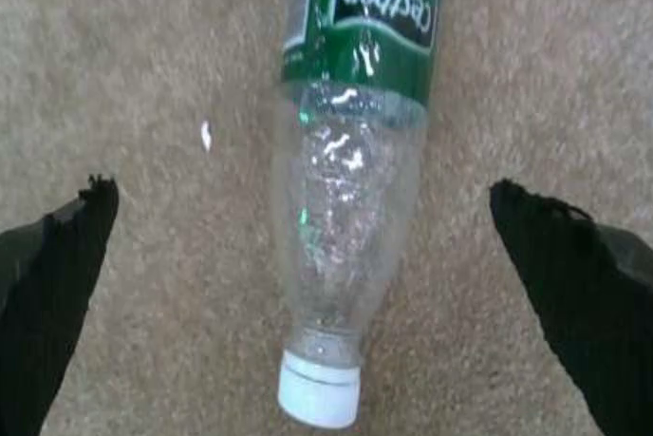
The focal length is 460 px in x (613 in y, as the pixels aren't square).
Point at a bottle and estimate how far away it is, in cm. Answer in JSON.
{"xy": [351, 130], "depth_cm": 17.7}
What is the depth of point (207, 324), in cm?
21.7
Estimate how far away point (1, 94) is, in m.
0.238
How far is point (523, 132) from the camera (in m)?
0.212
